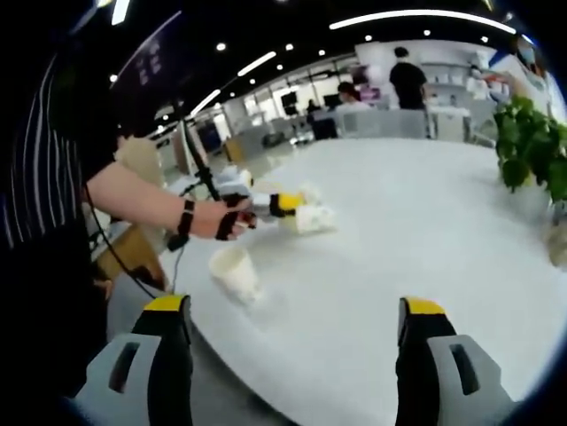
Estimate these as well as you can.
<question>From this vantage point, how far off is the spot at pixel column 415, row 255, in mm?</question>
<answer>roughly 289 mm</answer>
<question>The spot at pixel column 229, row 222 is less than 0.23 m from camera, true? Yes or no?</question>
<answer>no</answer>
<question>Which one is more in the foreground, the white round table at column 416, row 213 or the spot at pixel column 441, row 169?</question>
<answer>the white round table at column 416, row 213</answer>
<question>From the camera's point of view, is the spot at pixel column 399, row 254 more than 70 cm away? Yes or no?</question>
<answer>no</answer>
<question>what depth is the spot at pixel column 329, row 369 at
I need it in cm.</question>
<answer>roughly 18.2 cm</answer>
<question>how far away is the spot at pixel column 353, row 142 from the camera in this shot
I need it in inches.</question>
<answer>roughly 40.2 in</answer>
